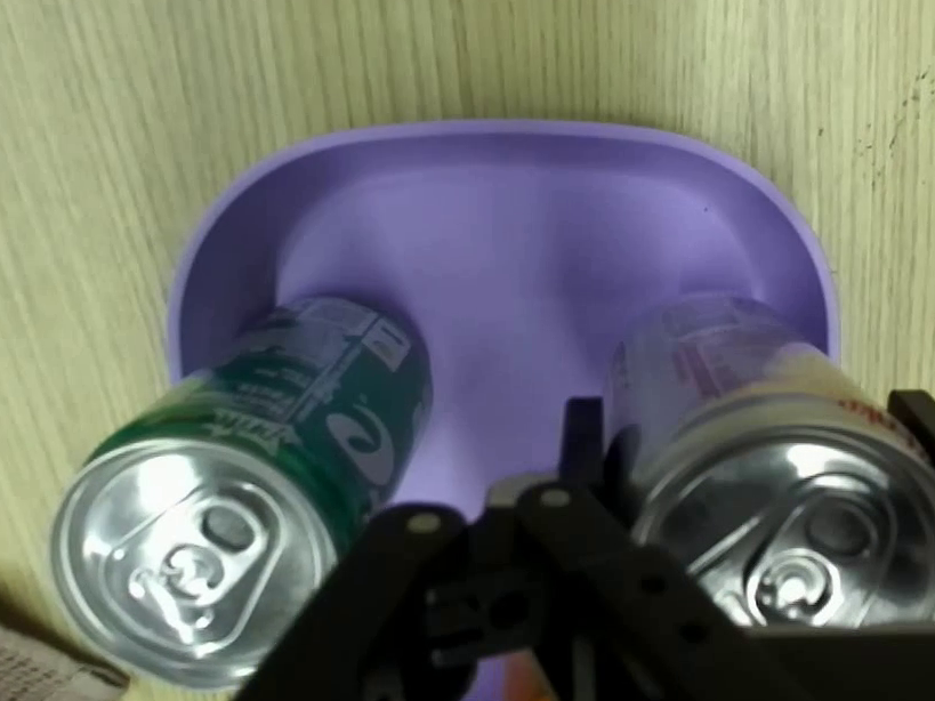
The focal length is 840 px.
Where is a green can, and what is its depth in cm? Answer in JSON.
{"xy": [200, 545], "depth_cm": 15.2}
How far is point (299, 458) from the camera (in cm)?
15.6
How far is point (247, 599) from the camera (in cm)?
15.5
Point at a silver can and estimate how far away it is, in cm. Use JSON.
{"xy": [804, 521], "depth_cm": 13.2}
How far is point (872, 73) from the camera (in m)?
0.23
